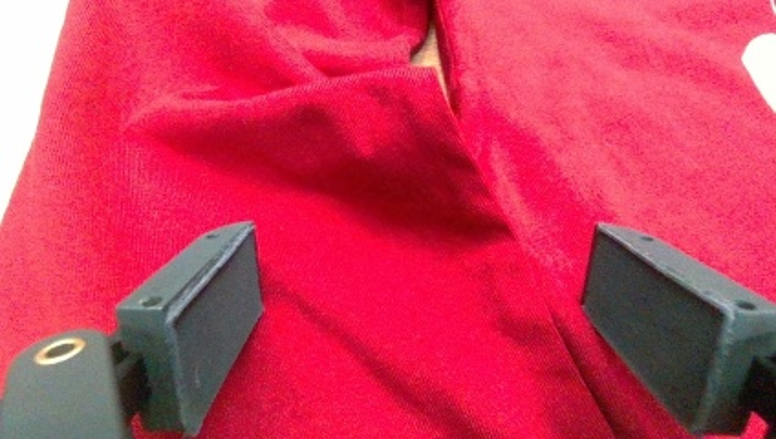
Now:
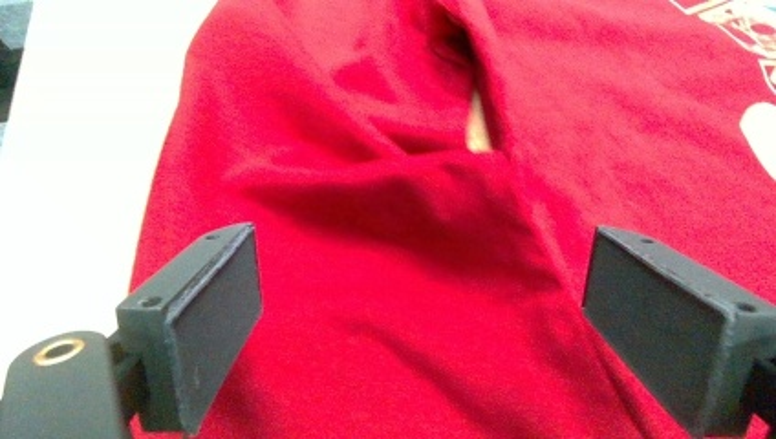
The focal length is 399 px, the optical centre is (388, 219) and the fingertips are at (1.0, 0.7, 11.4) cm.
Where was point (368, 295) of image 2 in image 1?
[288, 253]
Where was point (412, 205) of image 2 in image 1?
[330, 139]
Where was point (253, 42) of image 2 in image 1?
out of view
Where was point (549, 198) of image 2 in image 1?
[511, 137]
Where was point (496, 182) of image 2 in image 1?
[428, 105]
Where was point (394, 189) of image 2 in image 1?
[309, 119]
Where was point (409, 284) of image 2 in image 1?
[334, 238]
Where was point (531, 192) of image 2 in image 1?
[488, 131]
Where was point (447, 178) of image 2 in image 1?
[369, 102]
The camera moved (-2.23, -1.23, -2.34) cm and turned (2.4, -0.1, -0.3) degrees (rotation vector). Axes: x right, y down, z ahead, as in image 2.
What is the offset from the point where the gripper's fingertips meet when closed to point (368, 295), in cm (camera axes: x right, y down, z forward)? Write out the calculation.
Same point in image 1: (288, 253)
Lens distortion: small
With the camera's turn undone = (288, 253) rotated by (-2.4, 0.1, 0.3) degrees = (288, 269)
Disparity in x = 288 − 368 = -80 px
Pixels from centre = 288 − 388 = -100 px
Depth = (focal length × move right − pixels from centre × move ahead) ÷ disparity = (399 × (-2.23) − (-100) × (-2.34)) ÷ (-80) = (-889.77 − 234) ÷ (-80) = -1123.77 ÷ (-80) = 14.0 cm
Right of the camera = (x − centre x) × depth ÷ focal length = (368 − 388) × 14.0 ÷ 399 = -0.7 cm
Down from the camera = (y − centre y) × depth ÷ focal length = (295 − 219) × 14.0 ÷ 399 = 2.7 cm
From the fingertips = (right, down, depth) − fingertips = (-0.7, 2.7, 14.0) − (1.0, 0.7, 11.4) = (-1.7, 2.0, 2.6) cm
Between the fingers? no
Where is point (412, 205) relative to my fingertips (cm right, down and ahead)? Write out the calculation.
Same point in image 1: (330, 139)
Lens distortion: small
With the camera's turn undone = (330, 139) rotated by (-2.4, 0.1, 0.3) degrees = (332, 156)
Disparity in x = 332 − 412 = -80 px
Pixels from centre = 332 − 388 = -56 px
Depth = (focal length × move right − pixels from centre × move ahead) ÷ disparity = (399 × (-2.23) − (-56) × (-2.34)) ÷ (-80) = (-889.77 − 131.04) ÷ (-80) = -1020.81 ÷ (-80) = 12.8 cm
Right of the camera = (x − centre x) × depth ÷ focal length = (412 − 388) × 12.8 ÷ 399 = 0.8 cm
Down from the camera = (y − centre y) × depth ÷ focal length = (205 − 219) × 12.8 ÷ 399 = -0.4 cm
From the fingertips = (right, down, depth) − fingertips = (0.8, -0.4, 12.8) − (1.0, 0.7, 11.4) = (-0.2, -1.1, 1.4) cm
Between the fingers? no
